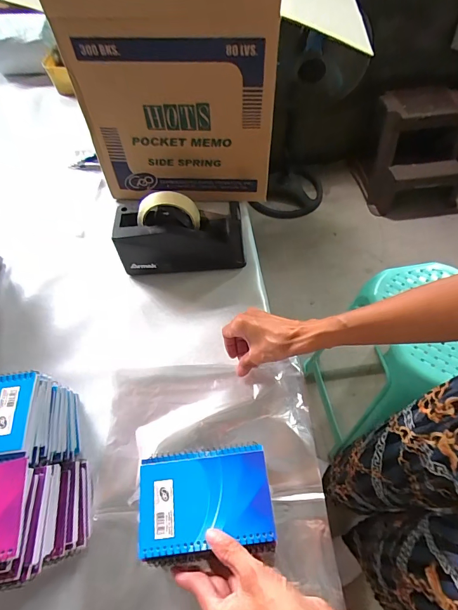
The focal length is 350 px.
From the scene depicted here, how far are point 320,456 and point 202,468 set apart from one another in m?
0.977

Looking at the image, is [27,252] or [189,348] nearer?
[189,348]

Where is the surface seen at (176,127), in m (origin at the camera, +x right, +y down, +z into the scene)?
(-0.086, -0.292, 0.583)

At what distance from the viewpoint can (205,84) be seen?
1.705 ft

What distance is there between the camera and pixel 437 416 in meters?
0.480

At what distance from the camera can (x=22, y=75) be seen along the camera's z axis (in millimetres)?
1054

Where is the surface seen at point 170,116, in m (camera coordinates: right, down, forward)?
(-0.093, -0.302, 0.567)

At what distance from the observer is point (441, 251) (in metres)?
1.883

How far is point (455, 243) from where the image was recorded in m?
1.878

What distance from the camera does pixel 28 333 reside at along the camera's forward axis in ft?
1.844

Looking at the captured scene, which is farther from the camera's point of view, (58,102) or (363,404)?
(363,404)

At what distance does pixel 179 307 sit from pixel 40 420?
0.252 meters

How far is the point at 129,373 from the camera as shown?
50.2cm

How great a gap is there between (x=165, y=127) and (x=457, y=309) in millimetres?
500

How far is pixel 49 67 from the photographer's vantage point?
3.039 feet

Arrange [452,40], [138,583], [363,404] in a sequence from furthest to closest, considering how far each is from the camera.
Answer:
[452,40]
[363,404]
[138,583]

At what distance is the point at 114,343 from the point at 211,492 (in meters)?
0.272

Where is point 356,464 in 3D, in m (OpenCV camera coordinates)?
(0.270, 0.339, 0.754)

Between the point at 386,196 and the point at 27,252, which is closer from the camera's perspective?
the point at 27,252

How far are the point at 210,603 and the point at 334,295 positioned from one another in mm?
1534

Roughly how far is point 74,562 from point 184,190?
59.2 cm

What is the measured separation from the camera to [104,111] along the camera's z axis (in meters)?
0.571

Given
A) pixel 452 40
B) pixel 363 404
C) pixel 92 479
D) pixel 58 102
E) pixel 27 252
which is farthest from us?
pixel 452 40
